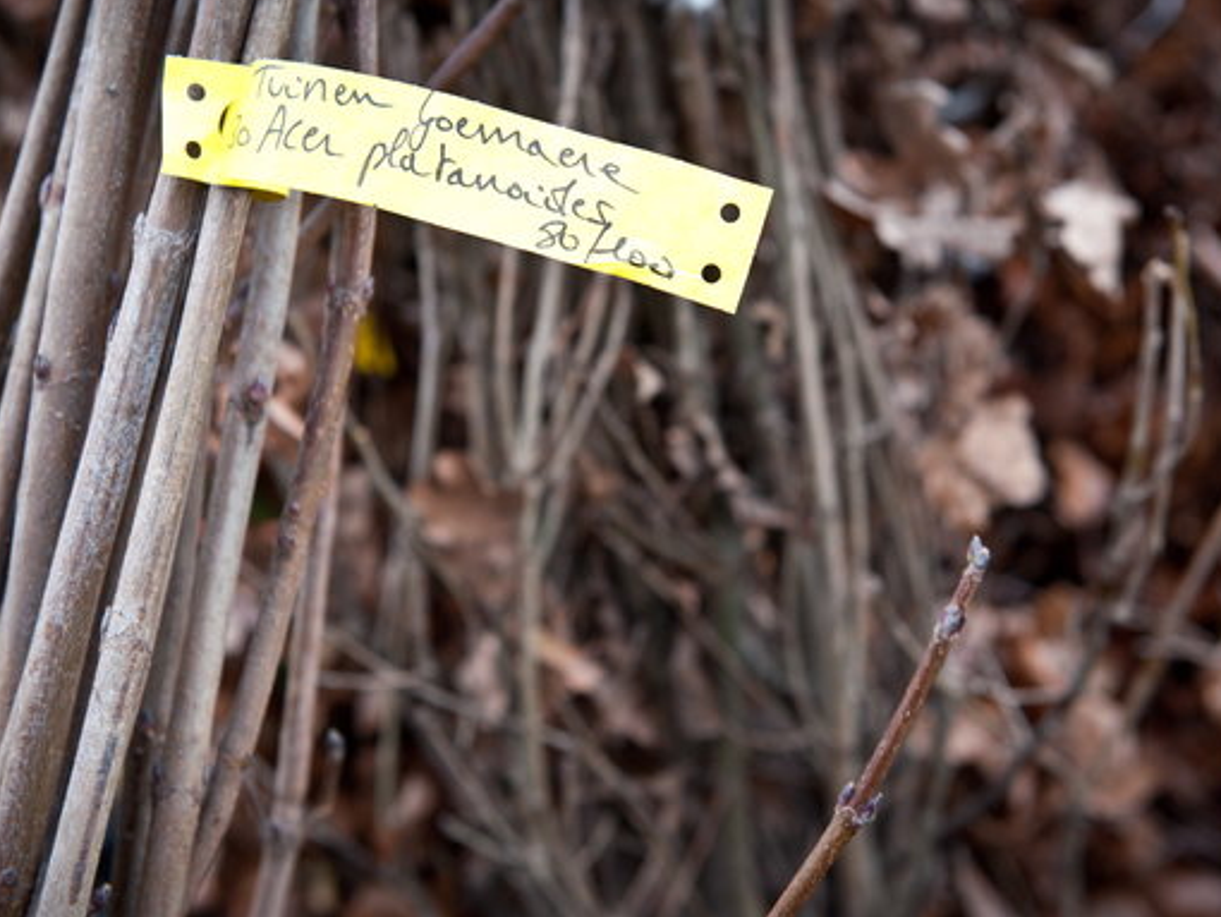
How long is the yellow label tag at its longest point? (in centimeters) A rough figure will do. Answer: 12 centimetres
